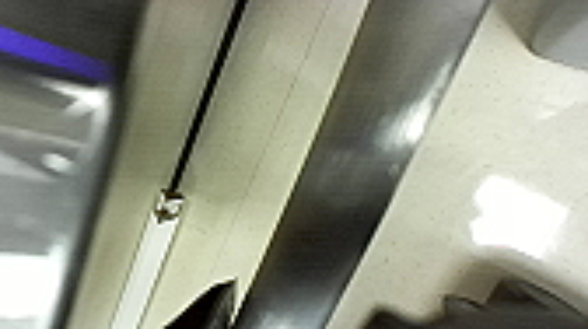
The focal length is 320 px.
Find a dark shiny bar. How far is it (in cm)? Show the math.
Position in the image: (369, 166)
Endpoints: (315, 142), (397, 181)
Span in the image = sqrt((397 - 315)**2 + (181 - 142)**2) = 91 px
Real span ~ 3.9 cm
Distance = focal length * real span / span in the image = 320 * 3.9 / 91 = 13.7 cm
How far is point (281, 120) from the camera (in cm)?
82.9
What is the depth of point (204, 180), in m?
0.902
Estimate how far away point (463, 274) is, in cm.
68.5
